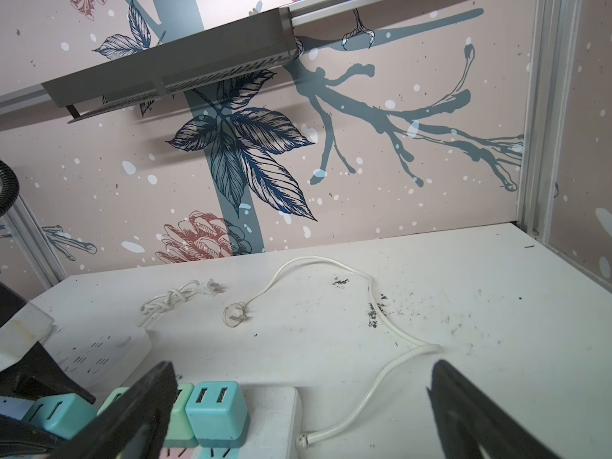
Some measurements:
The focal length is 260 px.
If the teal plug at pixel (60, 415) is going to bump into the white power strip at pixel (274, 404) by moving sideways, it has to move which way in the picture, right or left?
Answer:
right
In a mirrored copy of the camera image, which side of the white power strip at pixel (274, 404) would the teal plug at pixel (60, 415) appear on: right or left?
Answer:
right
